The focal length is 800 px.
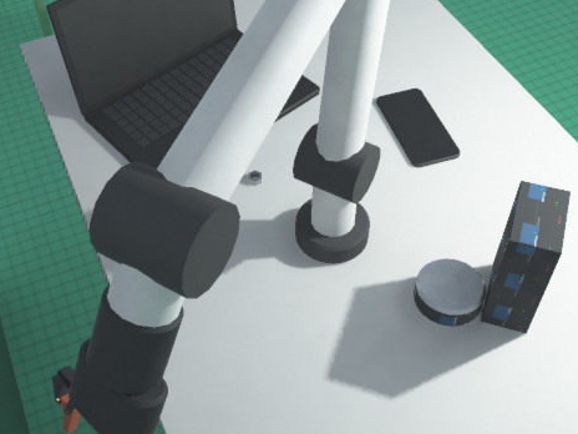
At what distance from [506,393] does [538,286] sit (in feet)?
0.437

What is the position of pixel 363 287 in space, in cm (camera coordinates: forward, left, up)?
(105.4, -9.6, -9.2)

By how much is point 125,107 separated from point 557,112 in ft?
4.430

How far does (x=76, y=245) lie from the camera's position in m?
1.902

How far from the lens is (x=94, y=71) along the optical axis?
1.215 m

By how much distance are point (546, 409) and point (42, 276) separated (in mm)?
1252

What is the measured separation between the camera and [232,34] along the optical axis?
4.494ft

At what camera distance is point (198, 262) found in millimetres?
557

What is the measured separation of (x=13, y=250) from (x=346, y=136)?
1219 millimetres

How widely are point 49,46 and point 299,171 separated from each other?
628mm

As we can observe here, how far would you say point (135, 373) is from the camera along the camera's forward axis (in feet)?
2.014

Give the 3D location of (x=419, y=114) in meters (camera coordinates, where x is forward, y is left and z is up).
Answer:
(1.248, -0.198, 0.157)

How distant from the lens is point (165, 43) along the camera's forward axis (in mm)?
1284

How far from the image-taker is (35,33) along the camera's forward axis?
95.38 inches

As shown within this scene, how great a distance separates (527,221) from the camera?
0.913 meters

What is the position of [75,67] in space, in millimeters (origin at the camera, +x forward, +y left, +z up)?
(1188, 322, 224)

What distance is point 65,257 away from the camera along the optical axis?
6.163 feet
